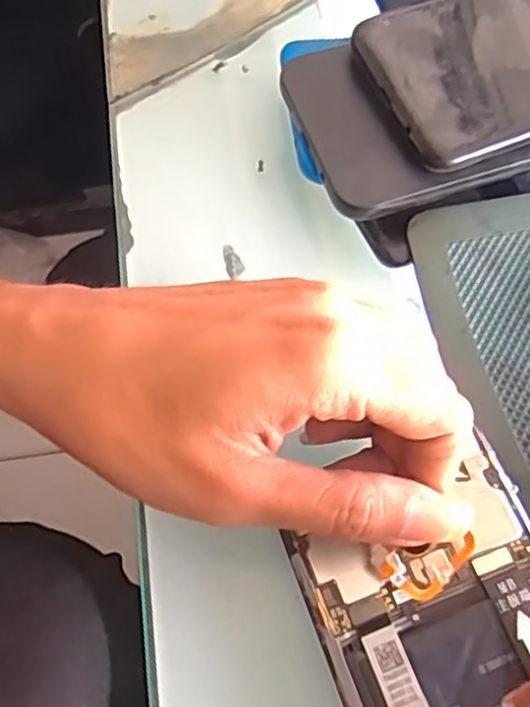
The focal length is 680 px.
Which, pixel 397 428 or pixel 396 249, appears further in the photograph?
pixel 396 249

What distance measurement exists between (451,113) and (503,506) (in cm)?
13.9

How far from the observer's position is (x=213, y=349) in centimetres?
17.4

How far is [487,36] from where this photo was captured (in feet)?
0.839

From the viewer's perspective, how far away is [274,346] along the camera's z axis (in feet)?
0.567

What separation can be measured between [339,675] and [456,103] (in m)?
0.196

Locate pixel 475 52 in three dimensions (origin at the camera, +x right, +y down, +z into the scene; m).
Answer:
(0.080, -0.114, 0.253)

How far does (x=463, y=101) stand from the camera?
246 mm

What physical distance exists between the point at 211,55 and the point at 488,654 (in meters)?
0.265

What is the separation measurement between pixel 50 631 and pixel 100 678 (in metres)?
0.020

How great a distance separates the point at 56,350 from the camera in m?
0.183

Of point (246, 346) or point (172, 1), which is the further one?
point (172, 1)

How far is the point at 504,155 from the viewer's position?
0.247 metres

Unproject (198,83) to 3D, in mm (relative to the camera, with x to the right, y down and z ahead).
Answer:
(-30, -123, 307)

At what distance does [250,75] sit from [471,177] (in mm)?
119

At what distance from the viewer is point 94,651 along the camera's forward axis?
8.13 inches

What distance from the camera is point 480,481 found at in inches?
8.62

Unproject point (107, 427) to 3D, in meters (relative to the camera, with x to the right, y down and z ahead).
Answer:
(-0.040, 0.019, 0.177)

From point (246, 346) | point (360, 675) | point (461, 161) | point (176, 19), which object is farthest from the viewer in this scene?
point (176, 19)

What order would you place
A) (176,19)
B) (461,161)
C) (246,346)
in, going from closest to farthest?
1. (246,346)
2. (461,161)
3. (176,19)

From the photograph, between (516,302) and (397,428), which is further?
(516,302)

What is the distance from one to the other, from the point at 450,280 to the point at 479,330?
0.85 inches

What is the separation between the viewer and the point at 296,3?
12.81 inches
